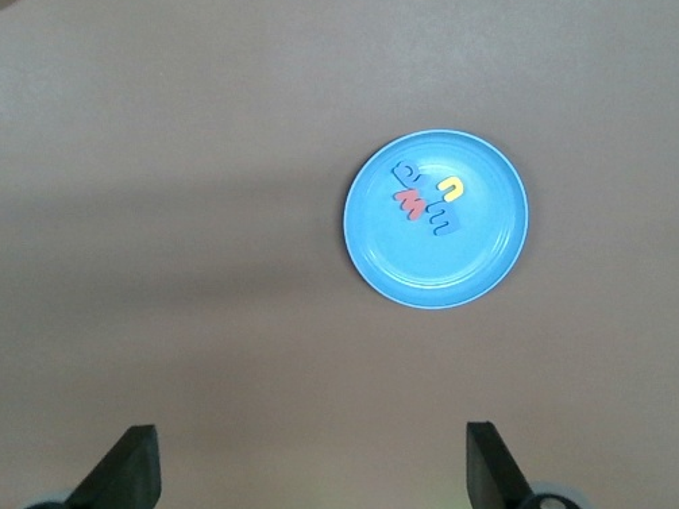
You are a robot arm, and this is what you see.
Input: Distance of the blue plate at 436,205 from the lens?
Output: Its depth is about 0.572 m.
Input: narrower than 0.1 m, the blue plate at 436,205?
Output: No.
